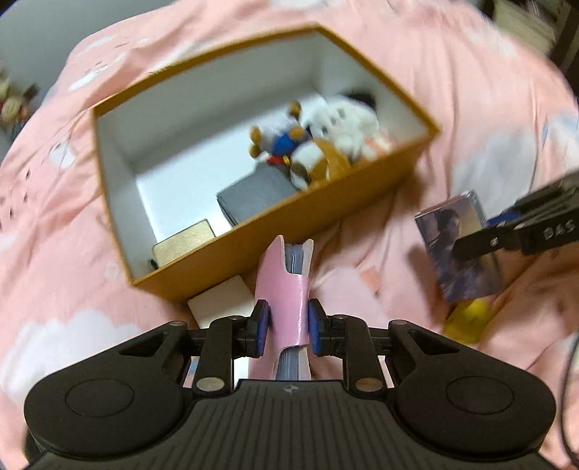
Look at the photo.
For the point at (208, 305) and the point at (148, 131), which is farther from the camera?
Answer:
point at (148, 131)
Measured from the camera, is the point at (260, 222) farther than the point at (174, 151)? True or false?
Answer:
false
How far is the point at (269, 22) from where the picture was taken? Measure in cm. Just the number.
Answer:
40.8
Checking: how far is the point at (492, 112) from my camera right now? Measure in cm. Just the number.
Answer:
21.4
